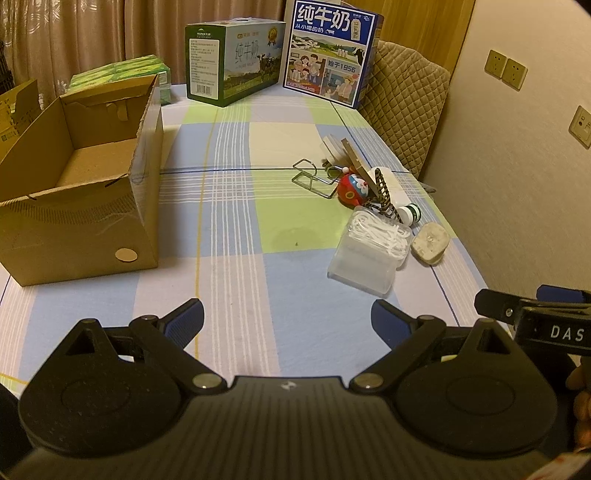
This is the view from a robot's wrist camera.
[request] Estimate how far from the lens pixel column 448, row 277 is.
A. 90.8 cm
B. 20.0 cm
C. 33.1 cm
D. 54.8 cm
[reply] C
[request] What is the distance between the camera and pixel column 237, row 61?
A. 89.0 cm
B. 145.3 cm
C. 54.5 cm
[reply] C
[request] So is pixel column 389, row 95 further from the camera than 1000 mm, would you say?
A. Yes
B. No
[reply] B
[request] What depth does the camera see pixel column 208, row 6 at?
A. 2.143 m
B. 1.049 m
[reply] B
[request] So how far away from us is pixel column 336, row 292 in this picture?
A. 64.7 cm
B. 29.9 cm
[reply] B
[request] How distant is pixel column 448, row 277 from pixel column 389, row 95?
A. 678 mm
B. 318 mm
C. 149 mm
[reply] A
